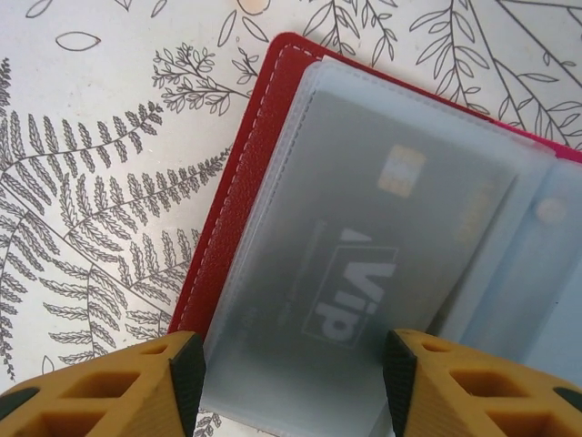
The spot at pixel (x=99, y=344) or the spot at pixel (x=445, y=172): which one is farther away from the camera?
spot at pixel (x=99, y=344)
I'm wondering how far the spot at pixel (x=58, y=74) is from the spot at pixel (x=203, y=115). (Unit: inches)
1.7
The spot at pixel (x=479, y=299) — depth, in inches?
3.6
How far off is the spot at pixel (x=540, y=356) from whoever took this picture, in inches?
3.6
